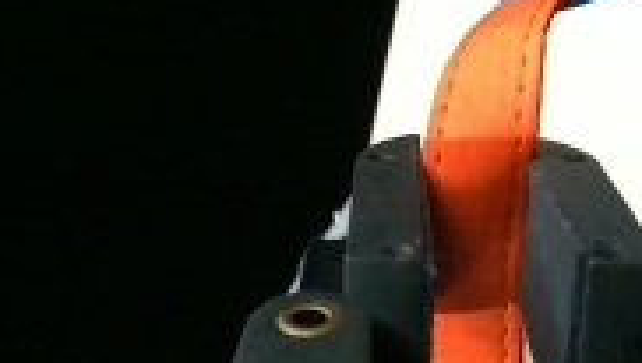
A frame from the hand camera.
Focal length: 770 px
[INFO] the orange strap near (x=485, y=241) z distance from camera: 11 cm
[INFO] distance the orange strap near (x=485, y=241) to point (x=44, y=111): 114 cm
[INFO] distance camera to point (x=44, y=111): 116 cm
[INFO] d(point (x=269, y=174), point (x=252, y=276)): 19 cm
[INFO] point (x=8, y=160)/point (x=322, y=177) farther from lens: Point (x=322, y=177)
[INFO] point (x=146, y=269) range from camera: 131 cm
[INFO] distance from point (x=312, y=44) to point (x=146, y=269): 48 cm
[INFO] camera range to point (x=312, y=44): 137 cm
